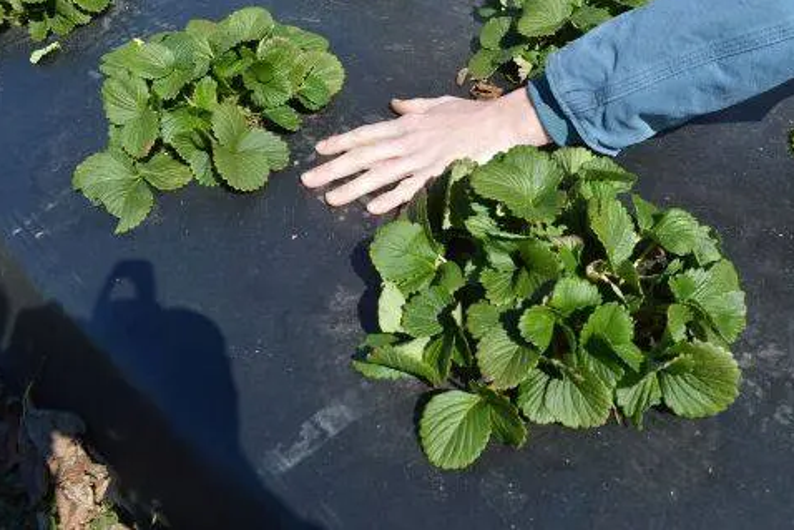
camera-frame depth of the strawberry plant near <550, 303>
From the viewpoint of this photo, the strawberry plant near <550, 303> is 979mm away.
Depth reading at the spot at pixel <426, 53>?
The depth of the spot at pixel <426, 53> is 1355mm.
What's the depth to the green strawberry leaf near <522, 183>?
The green strawberry leaf near <522, 183> sits 1034mm from the camera.
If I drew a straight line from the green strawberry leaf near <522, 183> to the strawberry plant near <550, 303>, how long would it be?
The distance separating the green strawberry leaf near <522, 183> and the strawberry plant near <550, 303> is roughly 107mm.
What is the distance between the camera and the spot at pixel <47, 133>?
The spot at pixel <47, 133> sits 1269mm from the camera.
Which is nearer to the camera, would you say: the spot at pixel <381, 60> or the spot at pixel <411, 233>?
Between the spot at pixel <411, 233> and the spot at pixel <381, 60>, the nearer to the camera turns out to be the spot at pixel <411, 233>.
